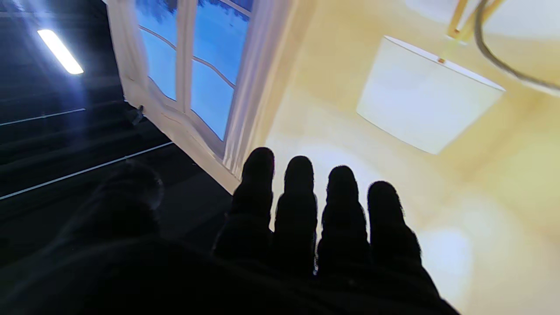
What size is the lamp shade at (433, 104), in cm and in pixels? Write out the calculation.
Real size ≈ 22.2 cm
Edge pixels: (369, 74), (473, 123)
Apparent size = √((473 - 369)² + (123 - 74)²) = 115 px
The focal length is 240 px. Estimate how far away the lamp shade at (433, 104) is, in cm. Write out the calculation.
Distance = focal length · real size / apparent size = 240 · 22.2 / 115 = 46.3 cm
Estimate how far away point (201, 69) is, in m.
0.749
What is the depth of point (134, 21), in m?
0.857
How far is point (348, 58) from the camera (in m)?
0.526
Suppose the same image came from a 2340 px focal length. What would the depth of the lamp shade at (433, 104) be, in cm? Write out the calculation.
Distance = focal length · real size / apparent size = 2340 · 22.2 / 115 = 451.7 cm
